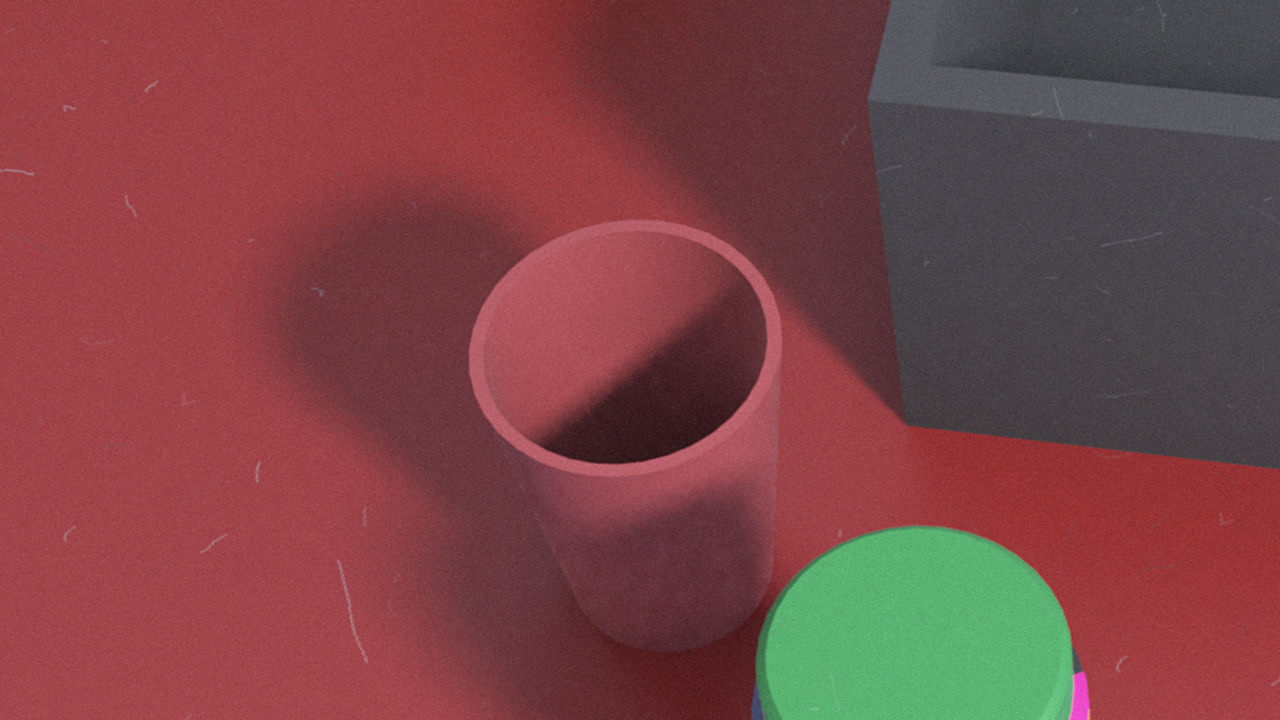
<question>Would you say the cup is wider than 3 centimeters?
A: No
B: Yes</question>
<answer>B</answer>
